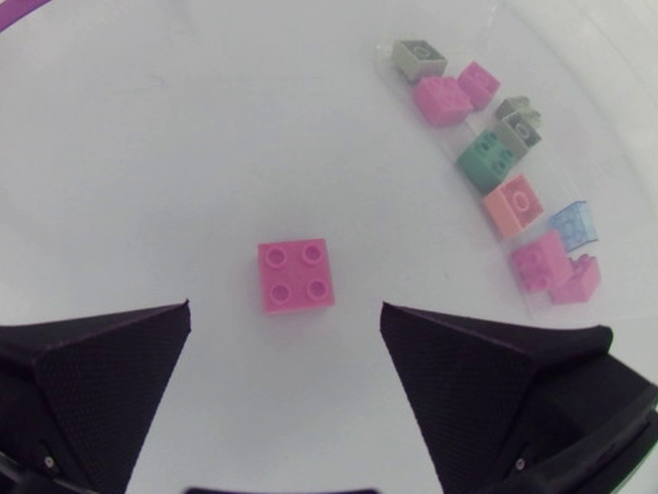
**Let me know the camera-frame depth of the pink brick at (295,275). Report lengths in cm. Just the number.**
13.7

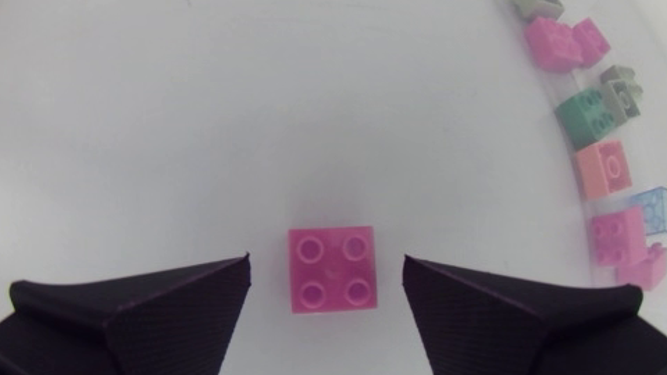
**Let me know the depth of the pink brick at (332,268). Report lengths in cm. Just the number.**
11.1

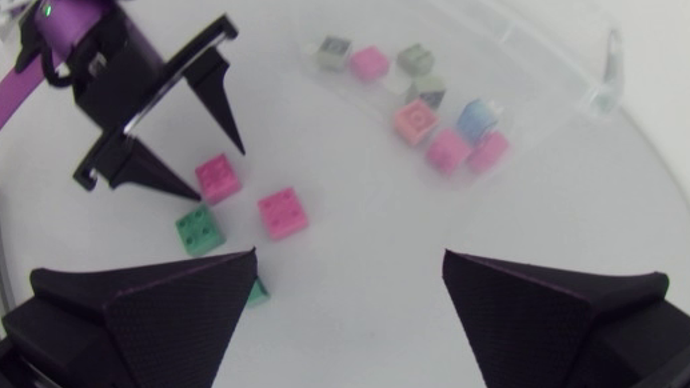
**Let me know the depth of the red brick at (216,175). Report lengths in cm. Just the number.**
24.3

